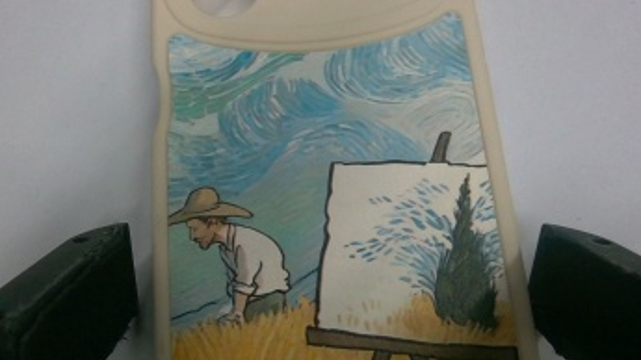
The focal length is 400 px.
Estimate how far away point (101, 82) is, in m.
0.113
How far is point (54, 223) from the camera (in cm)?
10.6
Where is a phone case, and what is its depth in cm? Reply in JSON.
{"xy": [346, 325], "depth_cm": 8.6}
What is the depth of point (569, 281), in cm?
7.4
